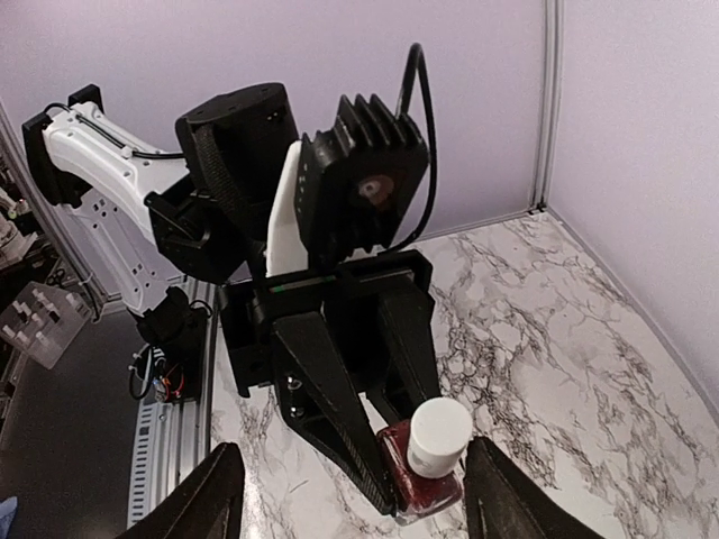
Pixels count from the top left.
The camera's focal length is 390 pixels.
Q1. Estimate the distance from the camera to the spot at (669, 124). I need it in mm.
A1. 401mm

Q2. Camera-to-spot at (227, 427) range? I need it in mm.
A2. 503mm

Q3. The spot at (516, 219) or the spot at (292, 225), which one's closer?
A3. The spot at (292, 225)

